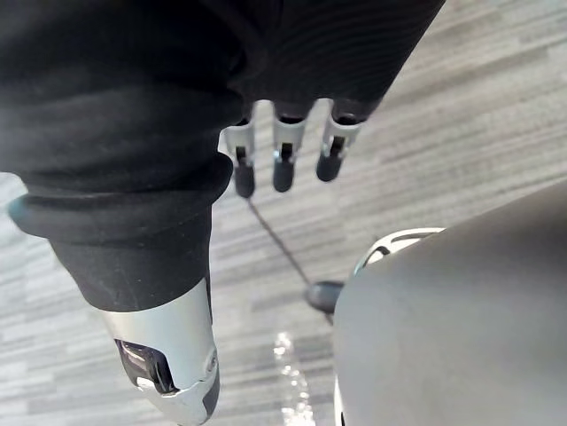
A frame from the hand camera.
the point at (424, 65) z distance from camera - 25 inches
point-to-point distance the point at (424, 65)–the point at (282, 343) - 29 inches
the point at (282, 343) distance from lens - 23 inches
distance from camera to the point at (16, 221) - 2 inches
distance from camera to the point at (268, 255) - 25 inches
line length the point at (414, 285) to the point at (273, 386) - 22 inches
